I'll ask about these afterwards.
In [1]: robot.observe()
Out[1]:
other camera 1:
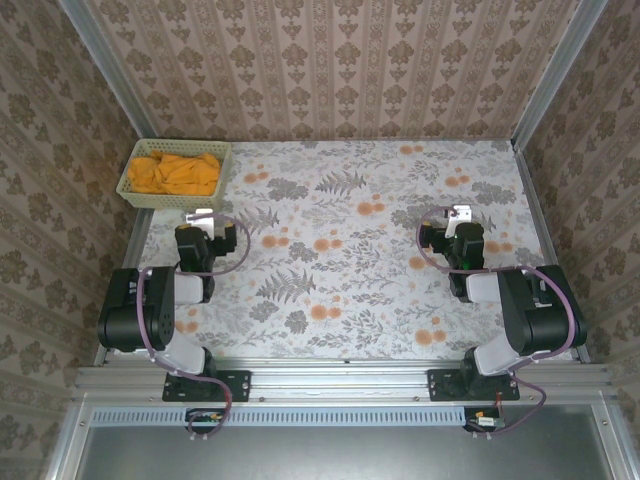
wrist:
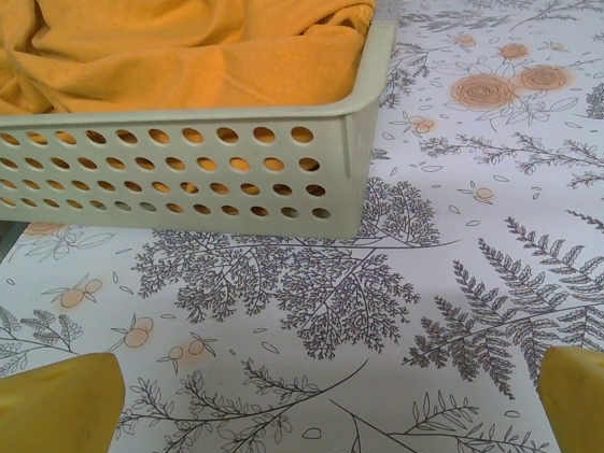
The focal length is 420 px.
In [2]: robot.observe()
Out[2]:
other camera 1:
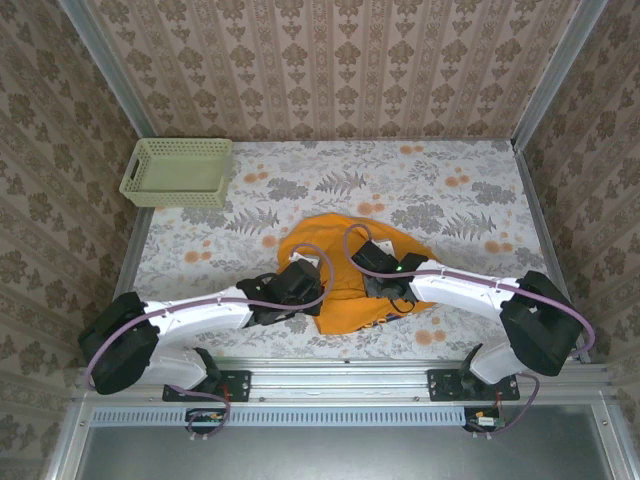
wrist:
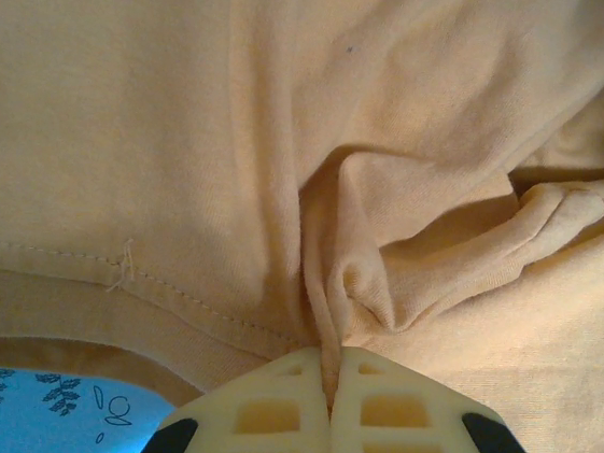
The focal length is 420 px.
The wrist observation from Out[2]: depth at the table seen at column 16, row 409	12.3 cm
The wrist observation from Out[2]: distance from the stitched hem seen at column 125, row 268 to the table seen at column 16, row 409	6.1 cm
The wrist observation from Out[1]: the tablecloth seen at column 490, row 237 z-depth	19.4 cm
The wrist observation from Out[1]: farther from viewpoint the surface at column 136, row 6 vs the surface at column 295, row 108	the surface at column 136, row 6
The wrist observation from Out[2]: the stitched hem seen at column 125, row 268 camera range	10.2 cm
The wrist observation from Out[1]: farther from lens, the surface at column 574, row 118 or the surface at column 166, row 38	the surface at column 574, row 118
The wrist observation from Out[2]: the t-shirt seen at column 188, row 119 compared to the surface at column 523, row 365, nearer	the t-shirt seen at column 188, row 119
